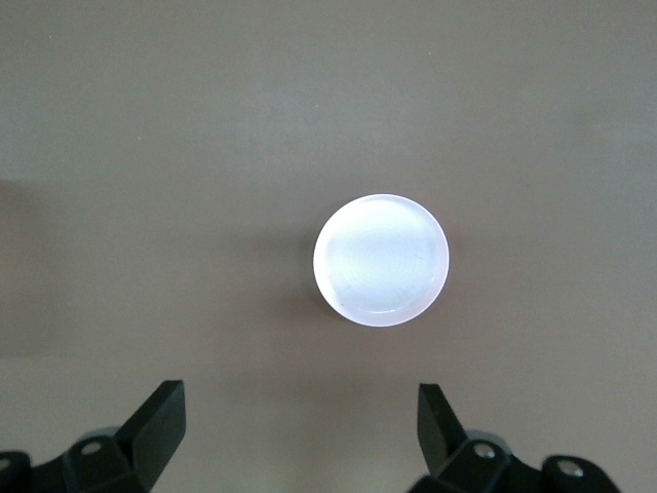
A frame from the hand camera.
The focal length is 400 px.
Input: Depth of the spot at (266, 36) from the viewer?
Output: About 51.1 centimetres from the camera.
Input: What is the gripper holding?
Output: The gripper isn't holding anything.
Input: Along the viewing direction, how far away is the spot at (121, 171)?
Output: Approximately 54.0 centimetres.
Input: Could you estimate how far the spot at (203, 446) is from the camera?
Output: I'd estimate 61.3 centimetres.
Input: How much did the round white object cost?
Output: I can't tell its price from the photo.
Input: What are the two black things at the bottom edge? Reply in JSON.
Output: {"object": "gripper fingers"}
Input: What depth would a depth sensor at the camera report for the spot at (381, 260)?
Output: Its depth is about 55.9 centimetres.
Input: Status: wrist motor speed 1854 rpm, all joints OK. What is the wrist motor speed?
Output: The wrist motor speed is 1854 rpm.
